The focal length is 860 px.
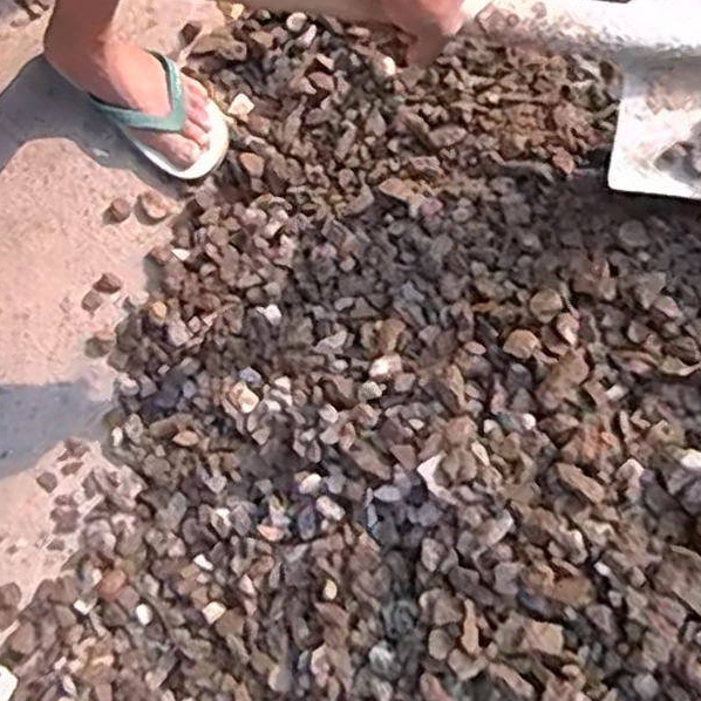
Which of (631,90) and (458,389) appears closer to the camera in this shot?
(631,90)

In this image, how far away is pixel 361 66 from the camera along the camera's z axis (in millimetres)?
932

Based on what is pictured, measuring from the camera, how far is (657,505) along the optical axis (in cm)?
67.6

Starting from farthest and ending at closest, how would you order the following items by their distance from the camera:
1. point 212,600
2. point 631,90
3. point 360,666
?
point 212,600 > point 360,666 > point 631,90

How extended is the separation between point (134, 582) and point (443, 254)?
1.484 ft

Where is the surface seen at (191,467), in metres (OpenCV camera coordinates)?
(-0.165, 0.117, 0.894)

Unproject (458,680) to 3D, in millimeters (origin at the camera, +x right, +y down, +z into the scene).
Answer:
(78, 246, 712)

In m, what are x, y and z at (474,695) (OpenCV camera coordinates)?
(0.089, 0.255, 0.707)

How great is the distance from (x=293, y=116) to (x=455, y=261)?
0.293 meters

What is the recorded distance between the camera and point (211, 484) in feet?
2.882

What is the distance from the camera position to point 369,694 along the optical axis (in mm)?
748

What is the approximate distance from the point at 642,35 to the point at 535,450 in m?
0.326

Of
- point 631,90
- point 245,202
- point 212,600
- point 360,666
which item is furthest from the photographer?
point 245,202

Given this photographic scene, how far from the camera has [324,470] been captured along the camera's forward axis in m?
0.813

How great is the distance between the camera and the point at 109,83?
3.127 feet

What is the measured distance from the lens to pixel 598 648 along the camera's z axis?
670 mm

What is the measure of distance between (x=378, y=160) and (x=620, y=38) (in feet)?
1.037

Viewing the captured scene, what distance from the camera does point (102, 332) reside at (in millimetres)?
945

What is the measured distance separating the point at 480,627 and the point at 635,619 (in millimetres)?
114

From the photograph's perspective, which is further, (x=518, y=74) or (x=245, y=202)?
(x=245, y=202)

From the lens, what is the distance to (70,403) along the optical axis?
933 millimetres

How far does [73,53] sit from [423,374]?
0.573 meters

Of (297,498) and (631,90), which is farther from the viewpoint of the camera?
(297,498)
